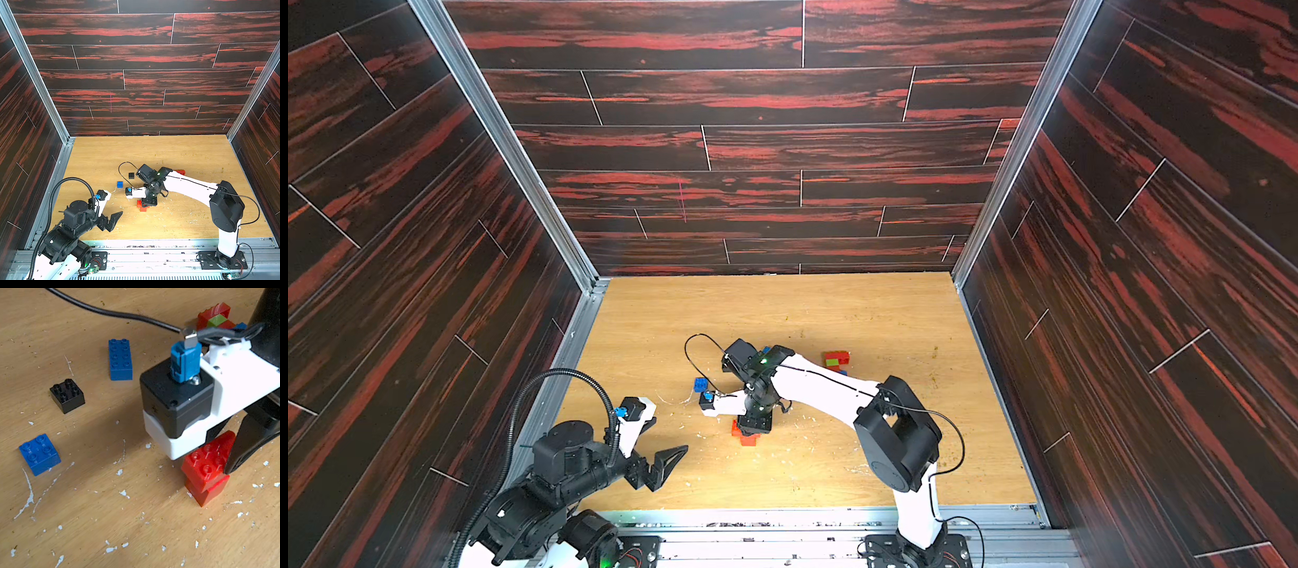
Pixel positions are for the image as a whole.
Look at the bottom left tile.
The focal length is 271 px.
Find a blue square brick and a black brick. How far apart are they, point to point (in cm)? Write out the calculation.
Blue square brick: pixel (39, 454), depth ≈ 30.1 cm
Black brick: pixel (67, 395), depth ≈ 35.1 cm
Gap in the image plane ≈ 6.9 cm
Depth gap = 35.1 − 30.1 = 5.0 cm
Distance = √(gap in the image plane² + depth gap²) = √(6.9² + 5.0²) = 8.5 cm
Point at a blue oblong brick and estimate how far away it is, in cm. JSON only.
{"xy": [119, 359], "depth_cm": 39.7}
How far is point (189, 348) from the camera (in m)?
0.133
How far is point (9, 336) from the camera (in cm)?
42.0
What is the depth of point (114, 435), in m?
0.349
